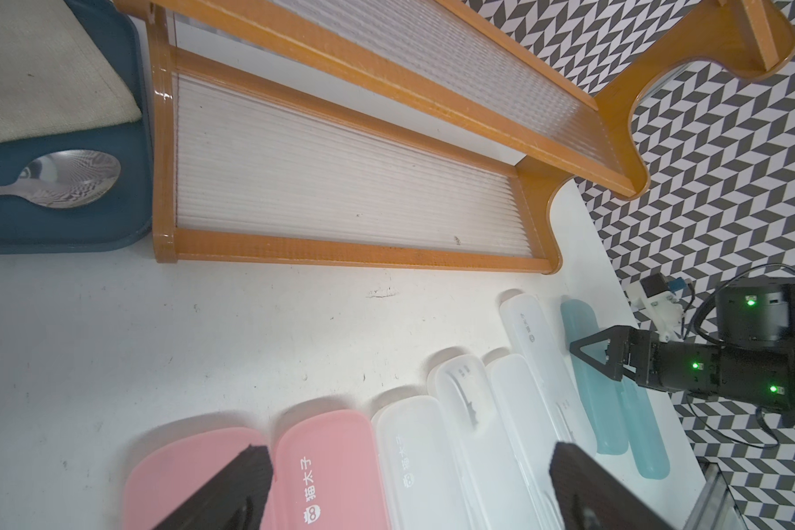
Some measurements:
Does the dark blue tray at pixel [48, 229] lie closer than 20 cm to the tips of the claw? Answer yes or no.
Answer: No
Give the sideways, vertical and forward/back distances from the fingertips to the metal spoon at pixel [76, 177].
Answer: Left: 20.8 cm, up: 5.8 cm, forward: 14.0 cm
